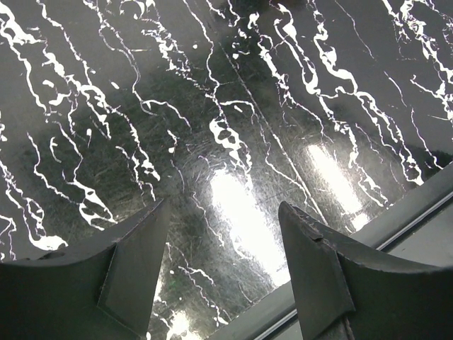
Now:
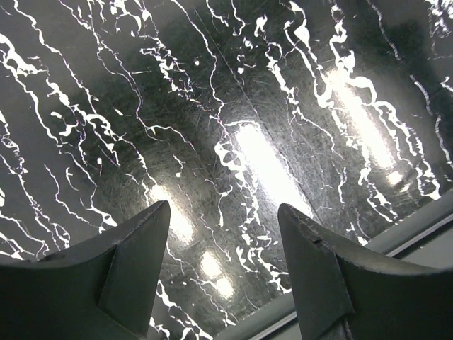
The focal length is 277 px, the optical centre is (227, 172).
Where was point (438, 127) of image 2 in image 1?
[413, 117]
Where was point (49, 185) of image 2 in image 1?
[28, 155]
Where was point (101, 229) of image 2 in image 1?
[82, 206]
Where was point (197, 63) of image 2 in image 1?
[195, 46]
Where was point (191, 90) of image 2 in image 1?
[188, 70]
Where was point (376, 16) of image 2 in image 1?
[351, 22]
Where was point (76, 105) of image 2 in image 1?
[71, 76]
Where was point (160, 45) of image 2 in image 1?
[161, 28]
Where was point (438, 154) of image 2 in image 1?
[416, 142]
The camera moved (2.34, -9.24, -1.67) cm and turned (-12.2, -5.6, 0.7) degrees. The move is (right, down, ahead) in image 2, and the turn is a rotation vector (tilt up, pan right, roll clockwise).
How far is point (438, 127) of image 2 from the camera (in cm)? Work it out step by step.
Match in image 1: (413, 117)
Lens distortion: small
Without the rotation = (413, 117) rotated by (12.2, 5.6, -0.7) degrees = (470, 42)
Shift in y = 42 − 127 = -85 px
Pixels from centre = 42 − 172 = -130 px
Depth = (focal length × move down − pixels from centre × move ahead) ÷ shift = (277 × (-9.24) − (-130) × (-1.67)) ÷ (-85) = (-2559.48 − 217.1) ÷ (-85) = -2776.58 ÷ (-85) = 32.7 cm
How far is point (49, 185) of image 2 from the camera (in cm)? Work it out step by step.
Match in image 1: (28, 155)
Lens distortion: small
Without the rotation = (28, 155) rotated by (12.2, 5.6, -0.7) degrees = (60, 99)
Shift in y = 99 − 185 = -86 px
Pixels from centre = 99 − 172 = -73 px
Depth = (focal length × move down − pixels from centre × move ahead) ÷ shift = (277 × (-9.24) − (-73) × (-1.67)) ÷ (-86) = (-2559.48 − 121.91) ÷ (-86) = -2681.39 ÷ (-86) = 31.2 cm
